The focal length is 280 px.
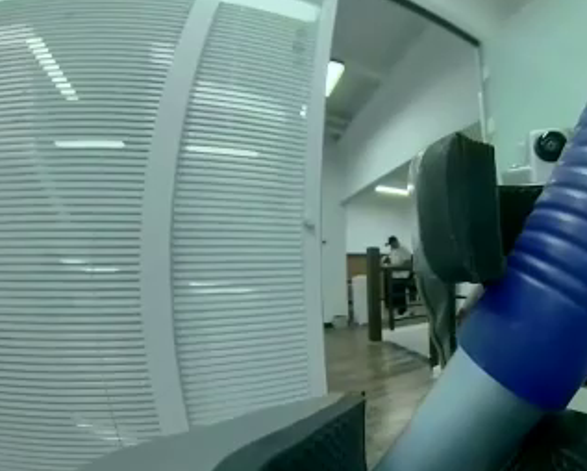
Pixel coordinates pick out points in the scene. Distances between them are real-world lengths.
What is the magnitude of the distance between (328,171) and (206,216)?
4559 mm

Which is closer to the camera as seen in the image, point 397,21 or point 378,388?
point 378,388

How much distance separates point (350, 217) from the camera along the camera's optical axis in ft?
16.603

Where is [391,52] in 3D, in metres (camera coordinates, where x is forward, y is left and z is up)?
(3.071, -1.023, 2.322)

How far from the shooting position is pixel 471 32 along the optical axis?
123.5cm

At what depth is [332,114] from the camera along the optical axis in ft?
15.479

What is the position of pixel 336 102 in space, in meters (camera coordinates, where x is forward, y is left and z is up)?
(4.335, -0.555, 2.114)

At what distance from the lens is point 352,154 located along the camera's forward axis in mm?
4690

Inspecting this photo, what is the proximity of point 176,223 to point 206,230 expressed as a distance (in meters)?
0.090

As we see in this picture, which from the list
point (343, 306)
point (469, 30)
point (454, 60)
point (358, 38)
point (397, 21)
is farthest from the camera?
point (343, 306)

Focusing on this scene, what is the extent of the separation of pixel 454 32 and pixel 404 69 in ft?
6.752

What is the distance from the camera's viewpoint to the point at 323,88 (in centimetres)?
102.5

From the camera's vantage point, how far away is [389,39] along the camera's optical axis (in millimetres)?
2862

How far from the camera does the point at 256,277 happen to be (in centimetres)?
92.1

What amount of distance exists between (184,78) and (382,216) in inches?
180.35

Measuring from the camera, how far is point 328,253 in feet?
16.834

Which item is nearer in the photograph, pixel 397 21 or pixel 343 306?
pixel 397 21

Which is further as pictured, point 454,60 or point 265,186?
point 454,60

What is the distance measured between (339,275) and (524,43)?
457.6 centimetres

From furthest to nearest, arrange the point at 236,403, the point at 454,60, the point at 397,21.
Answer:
the point at 397,21 → the point at 454,60 → the point at 236,403

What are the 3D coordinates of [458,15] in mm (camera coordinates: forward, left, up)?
(1194, -789, 1305)

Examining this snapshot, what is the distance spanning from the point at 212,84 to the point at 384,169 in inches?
115.65

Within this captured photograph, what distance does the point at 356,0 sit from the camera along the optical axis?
2437mm
